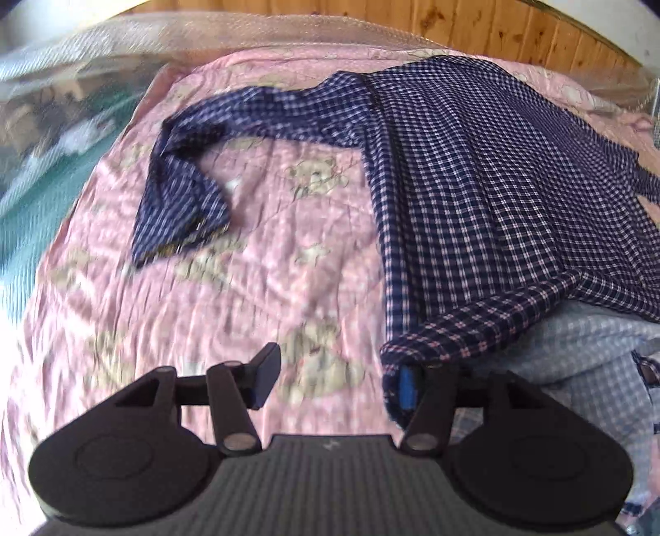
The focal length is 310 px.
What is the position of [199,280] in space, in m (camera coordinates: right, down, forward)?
(-0.105, 0.000, 0.225)

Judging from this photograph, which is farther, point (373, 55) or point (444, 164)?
point (373, 55)

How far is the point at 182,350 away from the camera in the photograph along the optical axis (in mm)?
196

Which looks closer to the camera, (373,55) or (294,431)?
(294,431)

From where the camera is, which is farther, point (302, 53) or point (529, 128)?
point (302, 53)

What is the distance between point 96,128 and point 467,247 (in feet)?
1.992

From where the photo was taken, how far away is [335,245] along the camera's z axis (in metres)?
0.239

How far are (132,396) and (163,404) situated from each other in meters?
0.013

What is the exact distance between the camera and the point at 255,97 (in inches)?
11.72

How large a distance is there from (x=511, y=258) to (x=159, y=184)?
1.138ft

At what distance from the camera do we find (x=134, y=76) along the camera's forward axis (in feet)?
1.251

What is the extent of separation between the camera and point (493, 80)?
400 millimetres

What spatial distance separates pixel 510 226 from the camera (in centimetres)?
23.8

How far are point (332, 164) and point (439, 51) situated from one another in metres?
0.422

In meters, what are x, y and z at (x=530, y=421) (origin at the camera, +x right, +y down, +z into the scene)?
(0.049, 0.035, 0.059)

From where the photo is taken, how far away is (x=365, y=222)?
25.3 centimetres

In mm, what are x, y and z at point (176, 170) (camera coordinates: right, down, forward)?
(-166, -116, 282)

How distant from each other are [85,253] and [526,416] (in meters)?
0.362

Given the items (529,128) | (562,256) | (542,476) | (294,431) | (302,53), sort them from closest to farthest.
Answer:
1. (542,476)
2. (294,431)
3. (562,256)
4. (529,128)
5. (302,53)

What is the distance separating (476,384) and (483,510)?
0.168 ft

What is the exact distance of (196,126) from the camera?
301 millimetres

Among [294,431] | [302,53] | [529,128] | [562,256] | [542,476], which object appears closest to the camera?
[542,476]

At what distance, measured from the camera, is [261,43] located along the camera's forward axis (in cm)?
41.0
